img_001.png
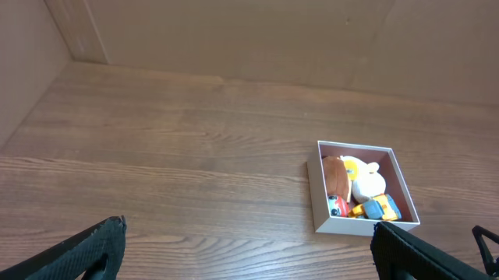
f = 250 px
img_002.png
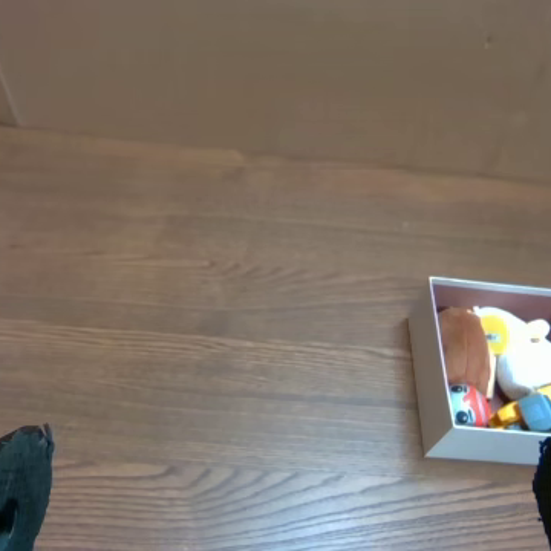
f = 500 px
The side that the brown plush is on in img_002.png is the right.
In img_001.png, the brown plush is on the right.
